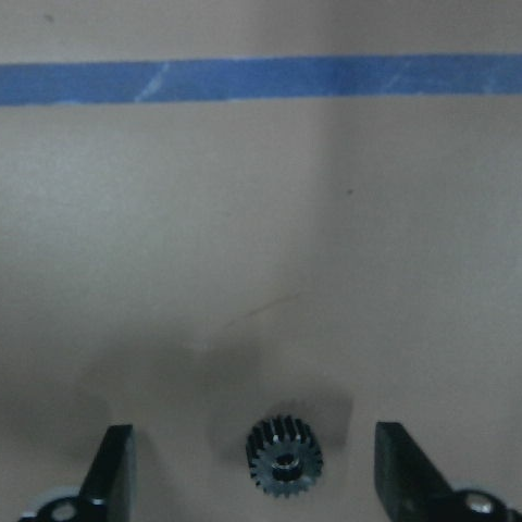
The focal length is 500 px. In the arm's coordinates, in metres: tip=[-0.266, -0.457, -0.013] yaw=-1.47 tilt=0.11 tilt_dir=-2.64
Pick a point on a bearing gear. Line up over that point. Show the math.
Bearing gear: at (284, 456)
Spot straight below the gripper: (252, 443)
Error right in the image: about 0.007 m
Error up in the image: about 0.002 m
Image right, in the arm's axes = (cos(yaw), sin(yaw)) = (cos(-1.47), sin(-1.47)) = (0.101, -0.995)
Image up, in the arm's axes = (-sin(yaw), cos(yaw)) = (0.995, 0.101)
Move = error right * image right + error up * image up = 0.007 * (0.101, -0.995) + 0.002 * (0.995, 0.101) = (0.003, -0.007) m
Target = tip + move = (-0.266, -0.457) + (0.003, -0.007) = (-0.263, -0.464) m
Length of the move = sqrt(0.003^2 + (-0.007)^2) = 0.008 m
Lined up before moving (within 0.02 m)? 0.008 < 0.02, so yes
